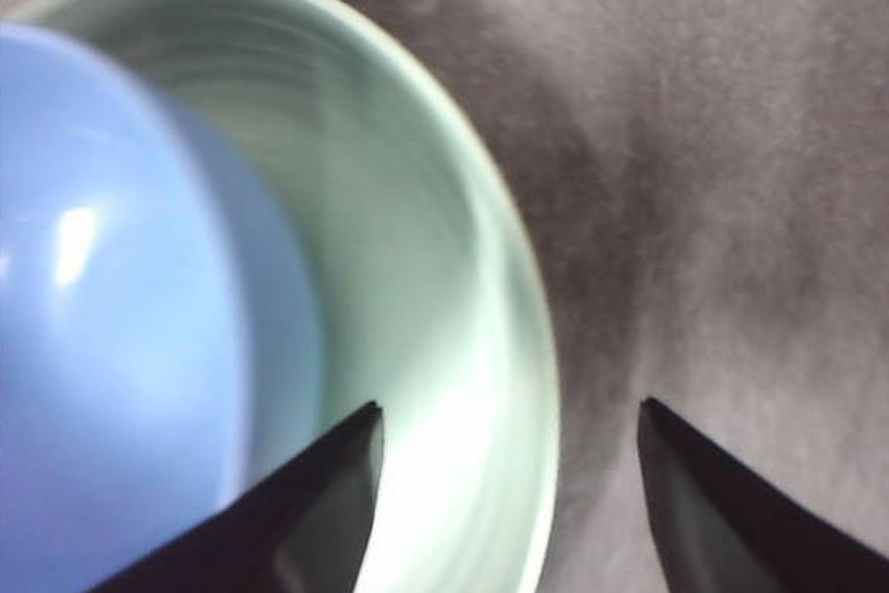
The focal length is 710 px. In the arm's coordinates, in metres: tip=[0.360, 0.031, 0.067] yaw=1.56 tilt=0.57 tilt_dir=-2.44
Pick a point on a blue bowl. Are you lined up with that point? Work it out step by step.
Blue bowl: at (159, 358)
Going straight down, the gripper lands at: (548, 407)
Error right in the image ~ -0.119 m
Error up in the image ~ 0.003 m
Image right, in the arm's axes = (cos(yaw), sin(yaw)) = (cos(1.56), sin(1.56)) = (0.011, 1.000)
Image up, in the arm's axes = (-sin(yaw), cos(yaw)) = (-1.000, 0.011)
Move = error right * image right + error up * image up = -0.119 * (0.011, 1.000) + 0.003 * (-1.000, 0.011) = (-0.004, -0.119) m
Goal = tip + move = (0.360, 0.031) + (-0.004, -0.119) = (0.356, -0.088) m
Length of the move = sqrt((-0.004)**2 + (-0.119)**2) = 0.119 m
Lined up (within 0.02 m)? 0.119 >= 0.02, so no
